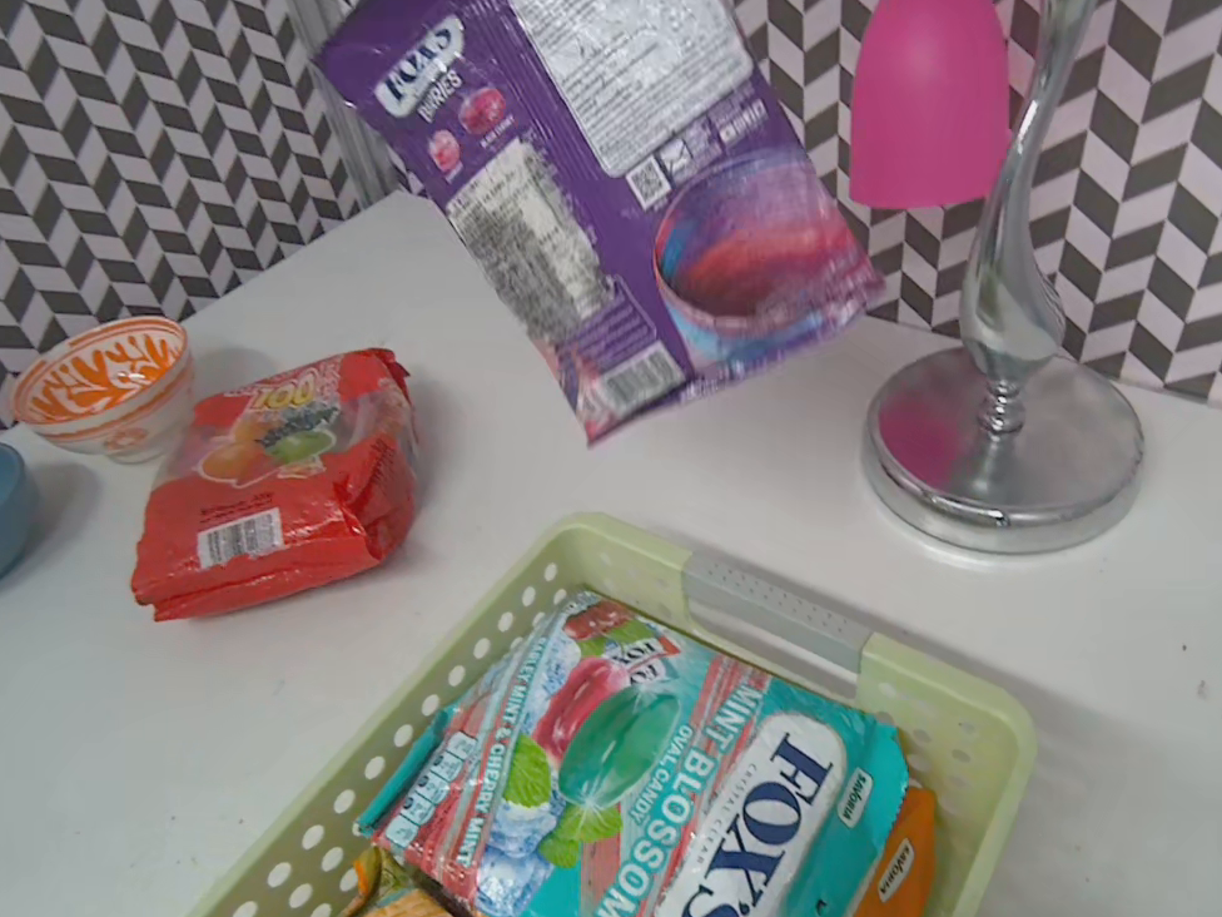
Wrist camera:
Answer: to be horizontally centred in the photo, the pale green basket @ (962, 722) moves left.
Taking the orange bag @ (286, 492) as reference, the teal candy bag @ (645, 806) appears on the right side in the photo.
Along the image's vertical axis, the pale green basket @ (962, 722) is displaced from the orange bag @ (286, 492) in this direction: down.
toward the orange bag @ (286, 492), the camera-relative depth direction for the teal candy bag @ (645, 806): farther
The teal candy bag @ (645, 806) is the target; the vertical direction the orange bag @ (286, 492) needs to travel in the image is down.
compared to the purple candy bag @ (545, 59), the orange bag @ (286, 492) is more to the left in this shot.
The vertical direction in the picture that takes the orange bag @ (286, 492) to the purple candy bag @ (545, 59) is up.
